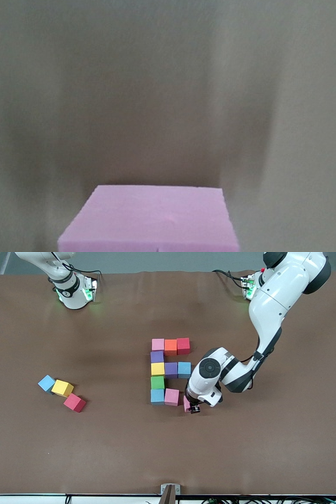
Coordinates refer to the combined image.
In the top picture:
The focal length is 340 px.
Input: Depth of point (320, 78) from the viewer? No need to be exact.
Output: approx. 16cm
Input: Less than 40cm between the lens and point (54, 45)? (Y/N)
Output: Y
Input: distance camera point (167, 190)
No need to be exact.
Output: approx. 16cm
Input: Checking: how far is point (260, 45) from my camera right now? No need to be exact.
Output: approx. 16cm
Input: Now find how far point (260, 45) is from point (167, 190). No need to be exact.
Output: approx. 8cm
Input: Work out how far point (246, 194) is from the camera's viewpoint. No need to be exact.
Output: approx. 17cm
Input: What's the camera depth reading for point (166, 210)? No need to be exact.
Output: approx. 14cm
